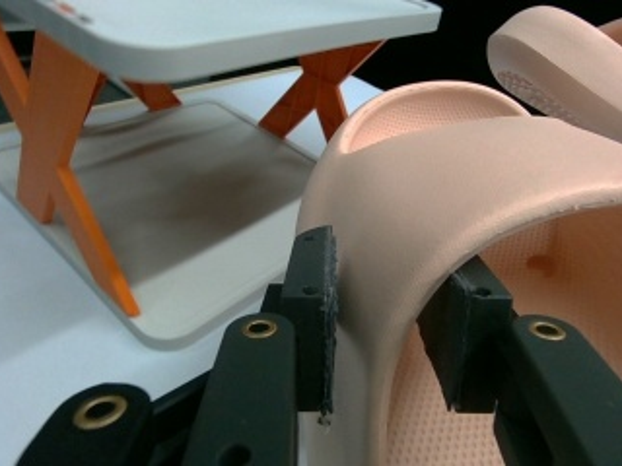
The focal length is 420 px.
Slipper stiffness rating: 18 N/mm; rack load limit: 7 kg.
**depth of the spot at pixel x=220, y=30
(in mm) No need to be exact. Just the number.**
170

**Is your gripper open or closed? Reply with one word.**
Open

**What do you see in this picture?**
Black gripper fingers are on either side of the edge of a pinkish-beige slipper, next to a small rack with pale shelves and orange crossed legs on a white surface.

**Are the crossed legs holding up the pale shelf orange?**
Yes, they're orange.

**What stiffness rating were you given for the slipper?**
The slipper's stiffness rating is 18 N/mm.

